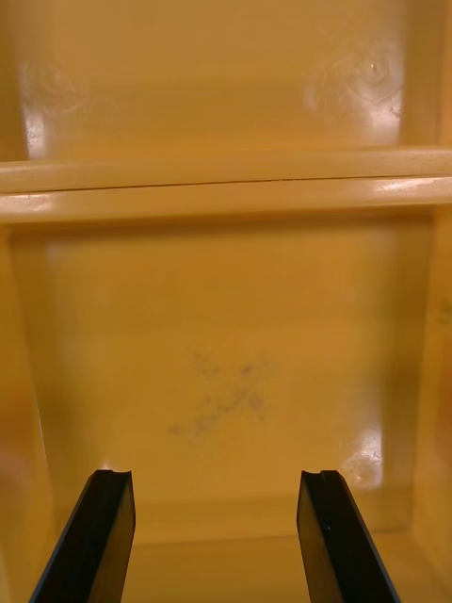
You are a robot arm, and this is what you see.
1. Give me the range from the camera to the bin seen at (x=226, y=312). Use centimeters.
27.4 centimeters
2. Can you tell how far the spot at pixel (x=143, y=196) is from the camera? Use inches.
7.6 inches
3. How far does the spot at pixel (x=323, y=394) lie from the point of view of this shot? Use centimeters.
29.1 centimeters
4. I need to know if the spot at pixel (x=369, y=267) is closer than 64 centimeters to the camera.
Yes
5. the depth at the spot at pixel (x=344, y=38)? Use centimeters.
23.9 centimeters
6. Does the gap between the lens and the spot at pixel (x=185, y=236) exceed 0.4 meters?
No
